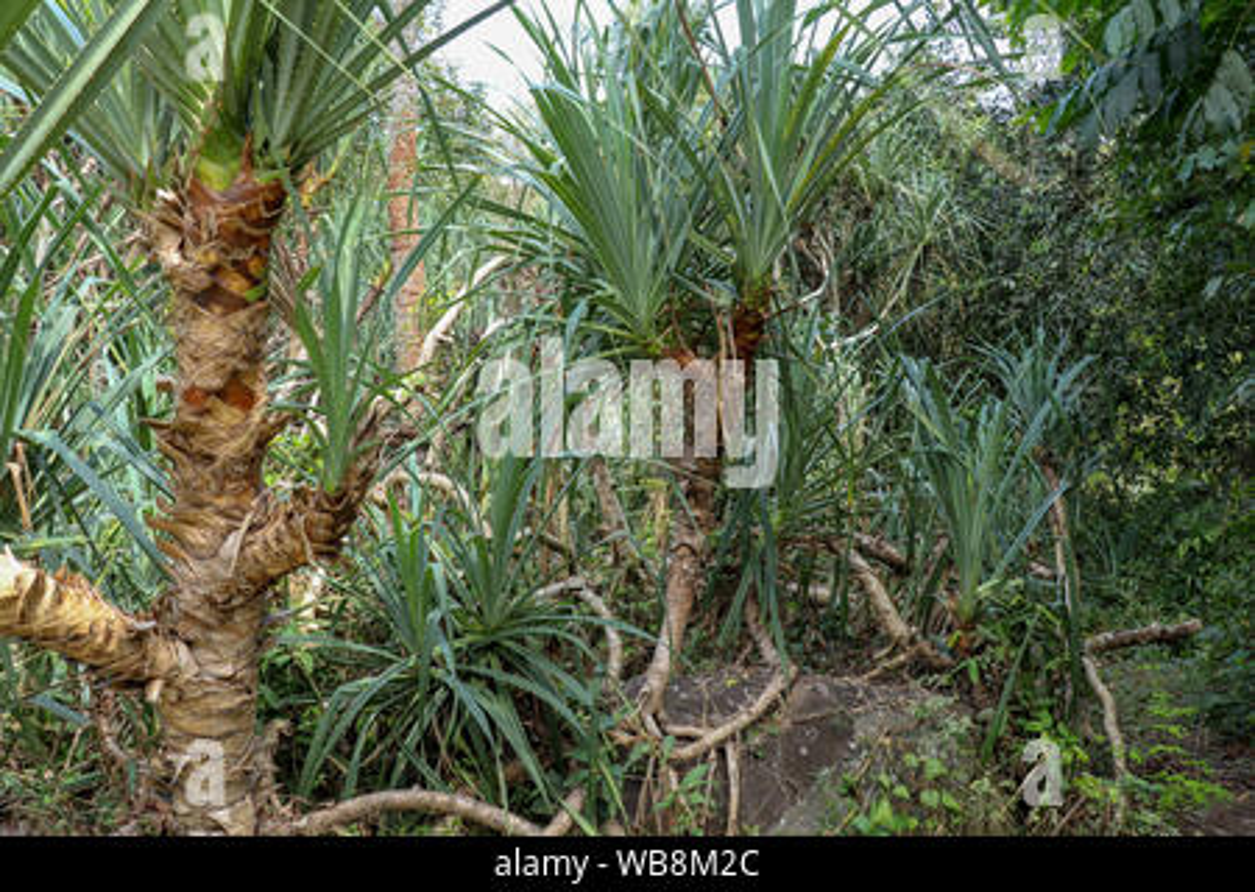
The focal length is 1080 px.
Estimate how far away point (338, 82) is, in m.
1.977
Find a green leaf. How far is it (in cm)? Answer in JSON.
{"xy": [99, 491], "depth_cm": 212.6}
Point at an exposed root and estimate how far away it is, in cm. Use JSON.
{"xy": [405, 804], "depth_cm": 257.3}
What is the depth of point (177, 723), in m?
2.155
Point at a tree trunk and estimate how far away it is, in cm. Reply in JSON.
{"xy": [218, 494], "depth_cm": 208.1}
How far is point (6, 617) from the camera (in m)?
1.804
